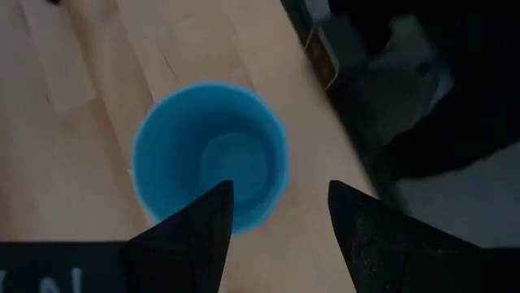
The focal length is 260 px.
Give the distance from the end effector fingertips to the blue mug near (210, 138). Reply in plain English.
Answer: The blue mug near (210, 138) is 14.4 centimetres away.
